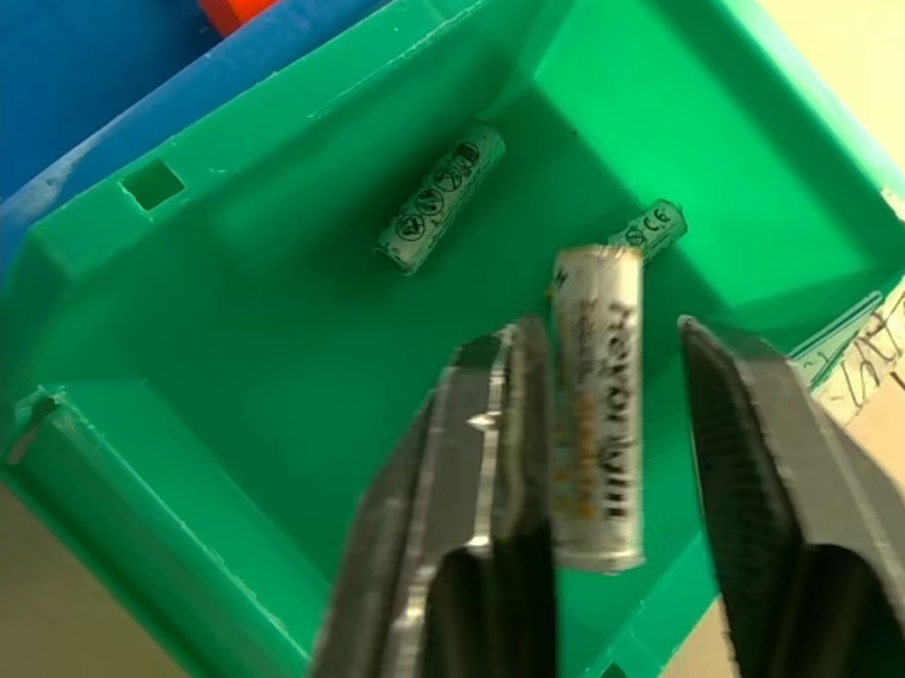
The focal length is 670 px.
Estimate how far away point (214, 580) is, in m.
0.12
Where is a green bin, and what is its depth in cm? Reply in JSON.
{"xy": [620, 33], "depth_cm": 17.6}
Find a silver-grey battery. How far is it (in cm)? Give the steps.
Pixel: (598, 279)
Edge pixels: (596, 247), (596, 570)
Span in the image = 570 - 247 = 323 px
Actual span ~ 5.2 cm
Depth = focal length * actual span / span in the image = 670 * 5.2 / 323 = 10.8 cm
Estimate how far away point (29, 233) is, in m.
0.10
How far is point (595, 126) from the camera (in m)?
0.21
